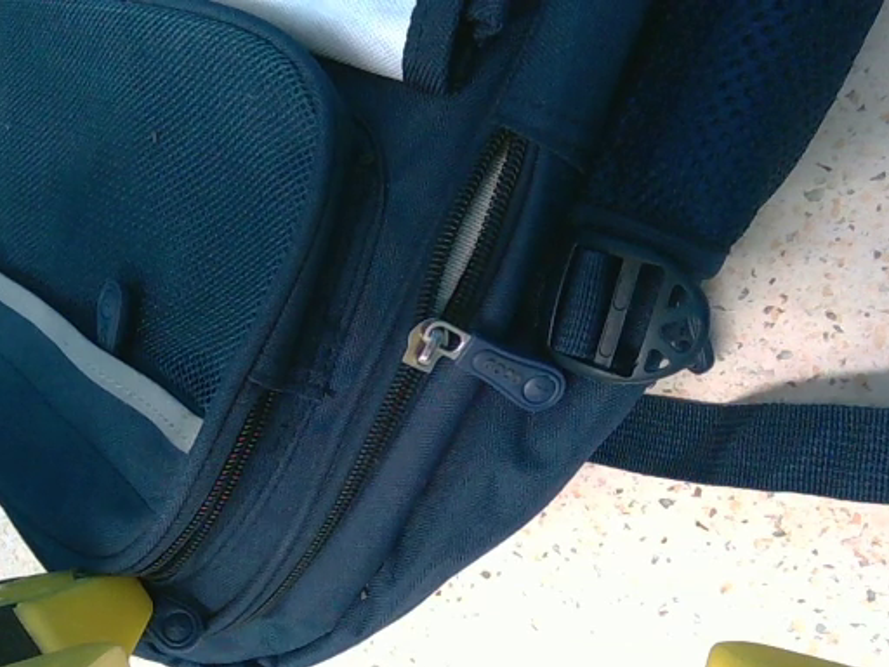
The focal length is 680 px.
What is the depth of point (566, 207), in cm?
15.7
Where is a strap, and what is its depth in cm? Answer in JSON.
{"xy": [785, 449], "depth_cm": 18.2}
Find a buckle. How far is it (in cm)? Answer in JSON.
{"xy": [629, 322], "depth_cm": 15.5}
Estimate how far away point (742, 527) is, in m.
0.196
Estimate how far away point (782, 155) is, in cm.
14.5
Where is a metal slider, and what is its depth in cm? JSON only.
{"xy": [438, 343], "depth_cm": 16.1}
